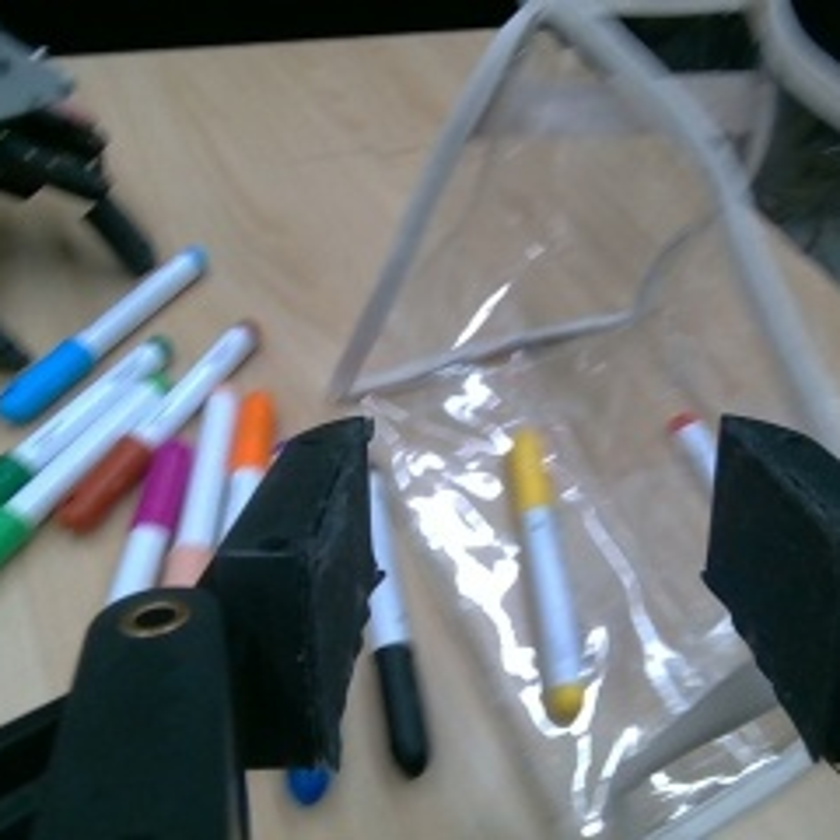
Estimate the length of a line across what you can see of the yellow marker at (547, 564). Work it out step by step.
Actual span ≈ 13.6 cm
Opposite edges: (525, 428), (572, 719)
Span in pixels = sqrt((572 - 525)^2 + (719 - 428)^2) = 295 px
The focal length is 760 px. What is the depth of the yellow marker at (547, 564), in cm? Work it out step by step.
Distance from the camera = focal length * actual span / span in pixels = 760 * 13.6 / 295 = 35.0 cm
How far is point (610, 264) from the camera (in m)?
0.49
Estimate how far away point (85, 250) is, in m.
0.41
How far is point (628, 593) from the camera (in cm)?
34.3
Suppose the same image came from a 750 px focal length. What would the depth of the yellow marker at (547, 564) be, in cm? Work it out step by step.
Distance from the camera = focal length * actual span / span in pixels = 750 * 13.6 / 295 = 34.6 cm
